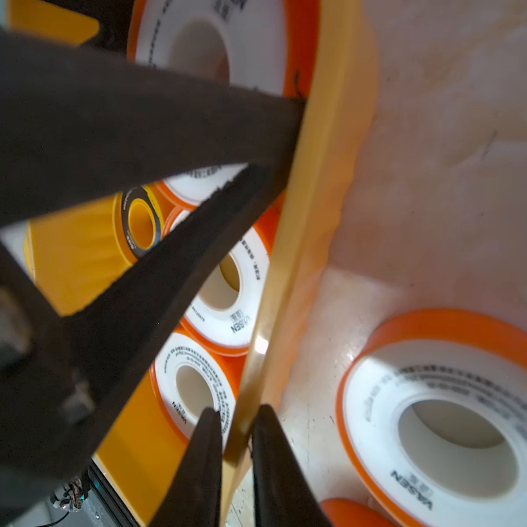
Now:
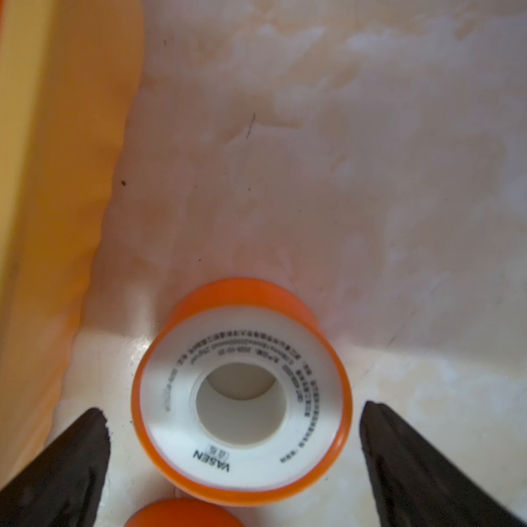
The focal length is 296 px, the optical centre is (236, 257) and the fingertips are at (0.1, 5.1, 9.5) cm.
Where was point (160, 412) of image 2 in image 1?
[360, 420]
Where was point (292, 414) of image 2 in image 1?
out of view
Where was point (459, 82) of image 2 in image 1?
out of view
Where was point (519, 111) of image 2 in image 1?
out of view
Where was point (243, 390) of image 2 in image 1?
[455, 433]
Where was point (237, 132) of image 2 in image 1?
[468, 153]
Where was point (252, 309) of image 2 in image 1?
[476, 351]
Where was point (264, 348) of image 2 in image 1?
[489, 397]
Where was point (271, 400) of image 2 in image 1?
[496, 459]
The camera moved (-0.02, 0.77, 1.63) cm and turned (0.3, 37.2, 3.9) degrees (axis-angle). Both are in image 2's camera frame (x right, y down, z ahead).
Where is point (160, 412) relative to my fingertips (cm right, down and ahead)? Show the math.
In image 1: (360, 420)
Lens distortion: small
With the camera's turn undone = (360, 420) rotated by (-0.3, -37.2, -3.9) degrees = (170, 411)
Shift in x = 170 - 160 = 10 px
Pixels from centre = 170 - 236 = -66 px
Depth = (focal length × move right - pixels from centre × move ahead) / shift = (296 × (-0.02) - (-66) × 1.63) / 10 = (-5.92 - (-107.58)) / 10 = 101.66 / 10 = 10.2 cm
Right of the camera ≈ -2.6 cm
Down from the camera ≈ 5.0 cm
From the fingertips = (right, down, depth) - fingertips = (-2.6, 5.0, 10.2) - (0.1, 5.1, 9.5) = (-2.7, -0.1, 0.7) cm
Between the fingers? maybe
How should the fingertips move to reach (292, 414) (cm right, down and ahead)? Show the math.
In image 1: out of view, so can't triangulate
Estimated depth ≈ 9.9 cm
Right of the camera ≈ 1.9 cm
Down from the camera ≈ 4.9 cm
From the fingertips = (right, down, depth) - fingertips = (1.9, 4.9, 9.9) - (0.1, 5.1, 9.5) = (1.8, -0.2, 0.4) cm
Between the fingers? yes
